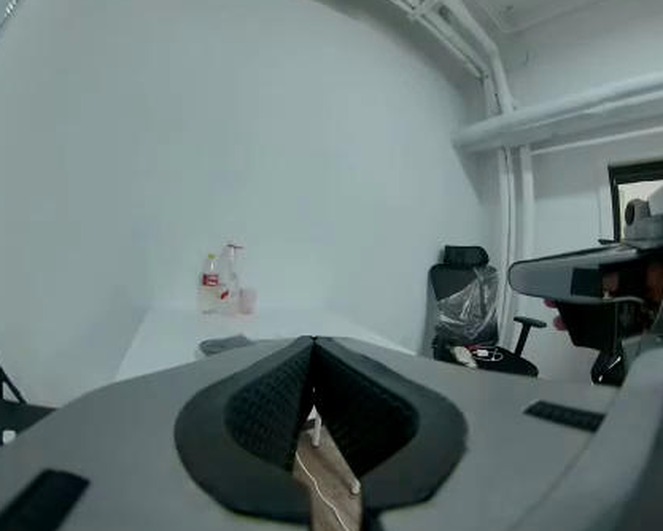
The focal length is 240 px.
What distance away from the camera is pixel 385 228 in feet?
4.684

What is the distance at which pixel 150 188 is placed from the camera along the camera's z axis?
744 mm

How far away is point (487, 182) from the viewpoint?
6.688ft

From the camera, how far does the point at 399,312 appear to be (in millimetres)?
1592

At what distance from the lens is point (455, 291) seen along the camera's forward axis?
163.7 cm

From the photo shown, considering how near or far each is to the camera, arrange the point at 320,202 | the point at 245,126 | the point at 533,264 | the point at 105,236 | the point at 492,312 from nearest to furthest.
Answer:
the point at 533,264
the point at 105,236
the point at 245,126
the point at 320,202
the point at 492,312

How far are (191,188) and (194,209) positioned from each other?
86 mm

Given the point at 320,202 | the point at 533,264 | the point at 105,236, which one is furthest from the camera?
the point at 320,202

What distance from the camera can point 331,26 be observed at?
104.1cm

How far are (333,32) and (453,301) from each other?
6.428ft

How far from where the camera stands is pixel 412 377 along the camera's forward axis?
8.2 centimetres

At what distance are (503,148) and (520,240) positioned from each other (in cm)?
80.8

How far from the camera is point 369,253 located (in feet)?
4.533

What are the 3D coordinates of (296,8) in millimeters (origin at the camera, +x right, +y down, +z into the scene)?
(-180, -1488, 902)

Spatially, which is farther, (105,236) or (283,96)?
(283,96)

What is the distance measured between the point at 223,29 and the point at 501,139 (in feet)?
6.888

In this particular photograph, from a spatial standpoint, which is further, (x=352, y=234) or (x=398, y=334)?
(x=398, y=334)

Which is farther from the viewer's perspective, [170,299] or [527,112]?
[527,112]

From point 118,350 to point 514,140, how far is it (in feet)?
9.207

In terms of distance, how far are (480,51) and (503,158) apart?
1.013m

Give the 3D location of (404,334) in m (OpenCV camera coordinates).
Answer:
(0.505, 0.487, 1.654)

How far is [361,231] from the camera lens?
1.327 metres

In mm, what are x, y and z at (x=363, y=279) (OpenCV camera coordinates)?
(182, 79, 1380)
